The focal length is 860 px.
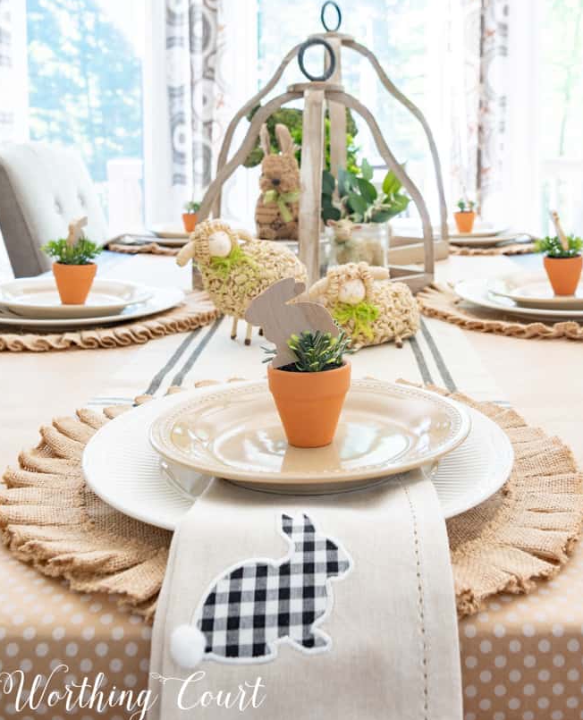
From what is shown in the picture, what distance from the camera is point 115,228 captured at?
4.35 m

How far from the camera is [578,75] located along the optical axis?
414 cm

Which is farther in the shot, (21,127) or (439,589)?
(21,127)

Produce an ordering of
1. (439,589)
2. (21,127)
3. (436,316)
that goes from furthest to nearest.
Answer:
(21,127) > (436,316) > (439,589)

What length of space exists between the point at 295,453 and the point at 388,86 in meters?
1.23

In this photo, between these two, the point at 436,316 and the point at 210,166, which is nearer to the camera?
the point at 436,316

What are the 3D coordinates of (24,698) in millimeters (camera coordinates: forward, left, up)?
(479, 148, -188)

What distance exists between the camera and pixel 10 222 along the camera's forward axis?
2232 millimetres

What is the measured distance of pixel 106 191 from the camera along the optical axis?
169 inches

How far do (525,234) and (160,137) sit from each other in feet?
7.37

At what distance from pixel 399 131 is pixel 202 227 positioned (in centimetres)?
335

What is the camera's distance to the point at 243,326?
1304 millimetres

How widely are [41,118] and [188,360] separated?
11.4 ft

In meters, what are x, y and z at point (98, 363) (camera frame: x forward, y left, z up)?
(1.09, 0.24, 0.00)

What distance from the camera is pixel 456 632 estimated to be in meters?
0.44

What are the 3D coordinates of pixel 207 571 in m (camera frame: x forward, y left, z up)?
(0.46, 0.04, -0.11)

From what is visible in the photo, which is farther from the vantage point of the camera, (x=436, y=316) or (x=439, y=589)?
(x=436, y=316)

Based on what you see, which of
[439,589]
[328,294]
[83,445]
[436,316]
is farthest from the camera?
[436,316]

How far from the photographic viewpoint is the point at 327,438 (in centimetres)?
62

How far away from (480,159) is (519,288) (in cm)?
277

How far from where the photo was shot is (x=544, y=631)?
47 centimetres

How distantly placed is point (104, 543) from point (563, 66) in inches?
164

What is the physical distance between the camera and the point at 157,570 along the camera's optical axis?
1.63 ft
